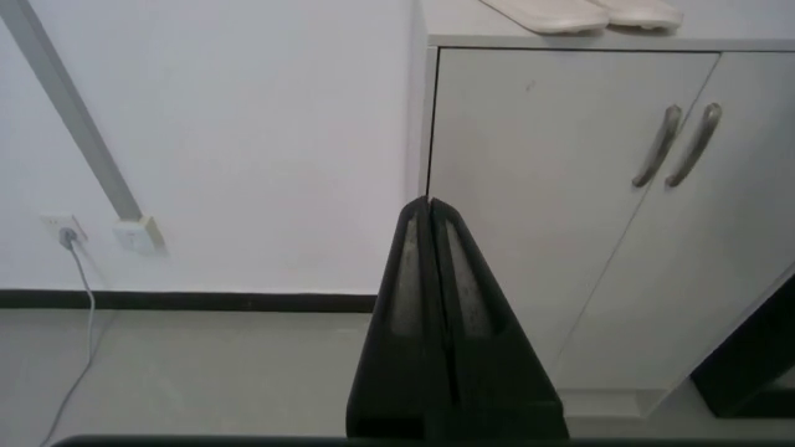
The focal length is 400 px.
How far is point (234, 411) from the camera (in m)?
0.86
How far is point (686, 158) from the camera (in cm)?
42.5
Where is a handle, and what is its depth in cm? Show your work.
Position in the image: (713, 111)
Edges: (673, 187), (718, 104)
Apparent size = √((718 - 673)² + (187 - 104)²) = 94 px
Actual size ≈ 9.3 cm
Distance = focal length × actual size / apparent size = 400 × 9.3 / 94 = 39.6 cm
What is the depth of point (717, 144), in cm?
42.2
